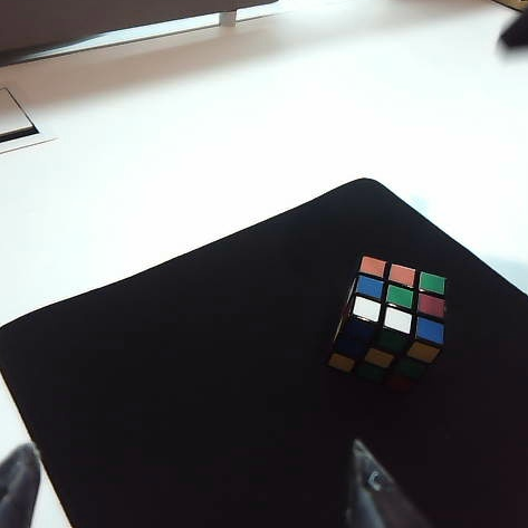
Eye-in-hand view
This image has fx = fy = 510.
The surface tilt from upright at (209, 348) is 90°.
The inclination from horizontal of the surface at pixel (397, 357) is 90°.
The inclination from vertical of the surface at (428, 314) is 89°.
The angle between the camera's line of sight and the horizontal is 47°.
